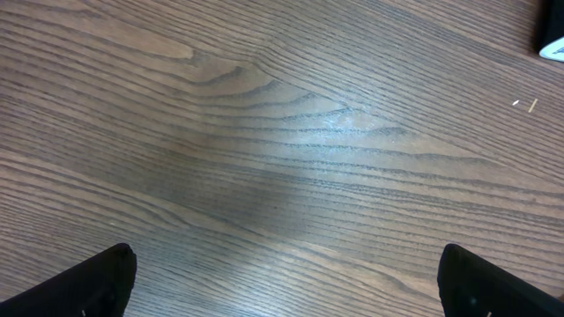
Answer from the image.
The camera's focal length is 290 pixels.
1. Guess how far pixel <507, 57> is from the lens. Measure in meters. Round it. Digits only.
0.25
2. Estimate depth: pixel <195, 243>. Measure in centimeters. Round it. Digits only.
24
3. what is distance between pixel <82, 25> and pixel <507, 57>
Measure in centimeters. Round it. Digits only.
36
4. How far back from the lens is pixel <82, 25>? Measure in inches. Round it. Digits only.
9
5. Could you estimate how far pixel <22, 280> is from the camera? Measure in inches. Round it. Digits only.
9
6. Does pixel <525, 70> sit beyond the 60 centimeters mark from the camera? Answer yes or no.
No
